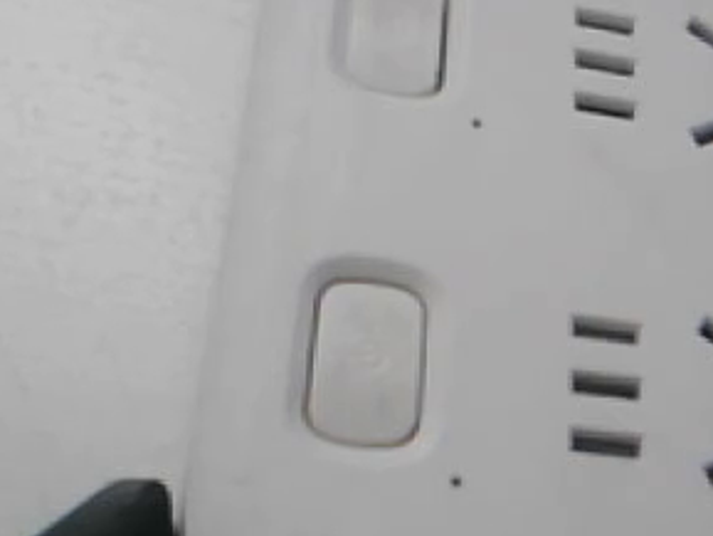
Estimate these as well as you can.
- Along the viewing direction, how far away is point x=395, y=223? Round it. Tell me briefly.
- From the lens, point x=395, y=223 is about 5 inches away.
- How far away from the viewer does the power strip seen at x=529, y=250 sit? Round it. Answer in a sentence.
- The depth at the power strip seen at x=529, y=250 is 5 inches.
- From the camera, how far is point x=672, y=253? Round it. Tell me briefly.
- The z-distance from the camera to point x=672, y=253 is 5 inches.
- What's the camera's distance to point x=314, y=11? Round it. Answer in a sentence.
- Relative to the camera, point x=314, y=11 sits at a depth of 6 inches.
- How far away does point x=541, y=282 sit from the point where this was shot? Round it. Answer in a sentence.
- The estimated depth of point x=541, y=282 from the camera is 5 inches.
- distance camera point x=669, y=265
Round it. Tell me briefly.
- Along the camera's viewing axis, point x=669, y=265 is 5 inches out.
